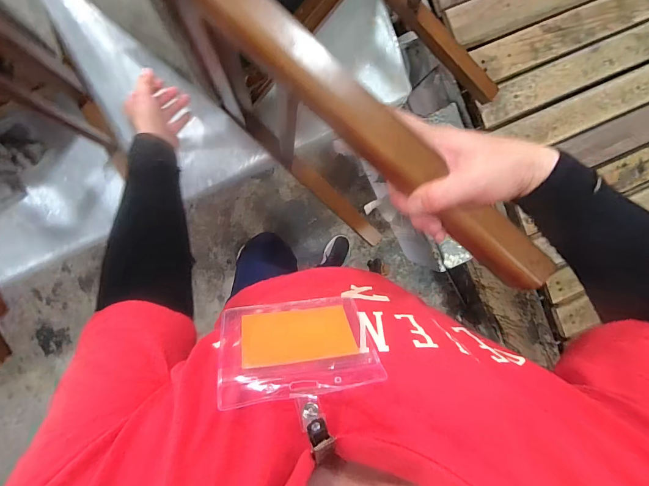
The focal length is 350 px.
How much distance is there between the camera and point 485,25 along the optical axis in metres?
0.848

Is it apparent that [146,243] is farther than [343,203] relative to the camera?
No

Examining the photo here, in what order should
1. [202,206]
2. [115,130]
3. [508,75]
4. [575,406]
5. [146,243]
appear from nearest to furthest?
[575,406], [146,243], [115,130], [508,75], [202,206]

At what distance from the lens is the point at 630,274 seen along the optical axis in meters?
0.304

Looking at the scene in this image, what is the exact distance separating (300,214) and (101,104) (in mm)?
856

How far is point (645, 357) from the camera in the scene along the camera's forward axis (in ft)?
0.843

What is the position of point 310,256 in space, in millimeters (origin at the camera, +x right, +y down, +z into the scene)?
(-58, 55, 1450)

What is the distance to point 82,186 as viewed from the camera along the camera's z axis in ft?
2.286

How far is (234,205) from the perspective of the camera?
55.03 inches

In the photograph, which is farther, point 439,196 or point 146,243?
point 146,243

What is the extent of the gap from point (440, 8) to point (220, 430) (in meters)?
0.992

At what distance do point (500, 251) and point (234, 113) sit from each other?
526mm

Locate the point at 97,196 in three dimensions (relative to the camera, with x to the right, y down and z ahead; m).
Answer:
(-0.464, -0.094, 0.708)

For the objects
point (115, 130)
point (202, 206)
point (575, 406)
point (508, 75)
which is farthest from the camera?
point (202, 206)

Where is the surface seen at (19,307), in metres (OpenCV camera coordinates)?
(-1.181, 0.249, 1.339)

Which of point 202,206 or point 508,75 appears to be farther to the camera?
point 202,206

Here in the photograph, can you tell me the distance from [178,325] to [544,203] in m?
0.348

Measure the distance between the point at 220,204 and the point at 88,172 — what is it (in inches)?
27.23

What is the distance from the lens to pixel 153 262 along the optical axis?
41.6cm

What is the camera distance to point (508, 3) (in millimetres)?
845

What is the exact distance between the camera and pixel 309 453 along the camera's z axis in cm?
17.6

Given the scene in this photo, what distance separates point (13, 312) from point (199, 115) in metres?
1.229

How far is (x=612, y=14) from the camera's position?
0.865 metres
